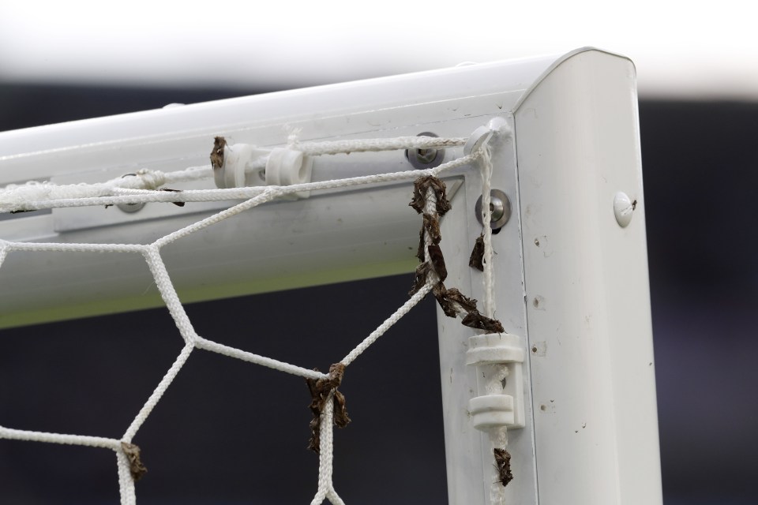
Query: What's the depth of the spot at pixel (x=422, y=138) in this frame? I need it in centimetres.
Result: 94.2
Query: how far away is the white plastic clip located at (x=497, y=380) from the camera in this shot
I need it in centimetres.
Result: 90.2
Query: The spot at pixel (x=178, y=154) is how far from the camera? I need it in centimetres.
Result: 102.0
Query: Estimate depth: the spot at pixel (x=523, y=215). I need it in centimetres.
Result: 91.6
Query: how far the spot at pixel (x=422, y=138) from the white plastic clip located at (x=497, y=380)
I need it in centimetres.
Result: 16.6
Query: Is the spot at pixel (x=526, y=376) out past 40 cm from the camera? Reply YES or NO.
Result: YES
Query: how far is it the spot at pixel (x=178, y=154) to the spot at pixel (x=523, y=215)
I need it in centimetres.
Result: 26.0
